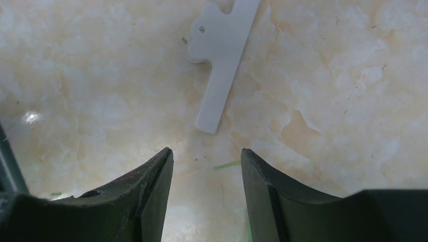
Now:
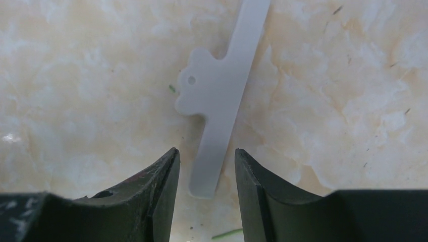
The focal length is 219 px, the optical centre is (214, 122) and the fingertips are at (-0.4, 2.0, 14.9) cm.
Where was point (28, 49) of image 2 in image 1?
[62, 2]
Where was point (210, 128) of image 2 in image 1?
[215, 74]
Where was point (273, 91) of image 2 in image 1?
[270, 45]
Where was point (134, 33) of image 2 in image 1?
out of view
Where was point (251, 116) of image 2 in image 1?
[251, 66]
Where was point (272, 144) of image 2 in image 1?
[268, 90]
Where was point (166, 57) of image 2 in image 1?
[181, 13]
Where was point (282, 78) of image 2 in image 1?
[278, 35]
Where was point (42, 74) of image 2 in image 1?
[73, 25]
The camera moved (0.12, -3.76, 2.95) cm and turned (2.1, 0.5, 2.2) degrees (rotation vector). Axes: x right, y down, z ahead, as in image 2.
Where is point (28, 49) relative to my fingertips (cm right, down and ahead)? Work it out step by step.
Match in image 1: (62, 2)
Lens distortion: small
With the camera's turn undone = (62, 2) rotated by (-2.1, -0.5, -2.2) degrees = (58, 17)
Disparity in y = 17 - 49 = -32 px
Pixels from centre = 17 - 122 = -105 px
Depth = (focal length × move down - pixels from centre × move ahead) / disparity = (219 × (-3.76) - (-105) × 2.95) / (-32) = (-823.44 - (-309.75)) / (-32) = -513.69 / (-32) = 16.1 cm
Right of the camera ≈ -13.9 cm
Down from the camera ≈ -5.5 cm
From the fingertips = (right, down, depth) - fingertips = (-13.9, -5.5, 16.1) - (-0.4, 2.0, 14.9) = (-13.5, -7.5, 1.2) cm
Between the fingers? no
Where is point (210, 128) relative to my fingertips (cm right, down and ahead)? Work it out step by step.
Match in image 1: (215, 74)
Lens distortion: small
With the camera's turn undone = (215, 74) rotated by (-2.1, -0.5, -2.2) degrees = (211, 82)
Disparity in y = 82 - 128 = -46 px
Pixels from centre = 82 - 122 = -40 px
Depth = (focal length × move down - pixels from centre × move ahead) / disparity = (219 × (-3.76) - (-40) × 2.95) / (-46) = (-823.44 - (-118)) / (-46) = -705.44 / (-46) = 15.3 cm
Right of the camera = (x - centre x) × depth / focal length = (210 - 214) × 15.3 / 219 = -0.3 cm
Down from the camera = (y - centre y) × depth / focal length = (128 - 122) × 15.3 / 219 = 0.4 cm
From the fingertips = (right, down, depth) - fingertips = (-0.3, 0.4, 15.3) - (-0.4, 2.0, 14.9) = (0.1, -1.6, 0.4) cm
Between the fingers? maybe
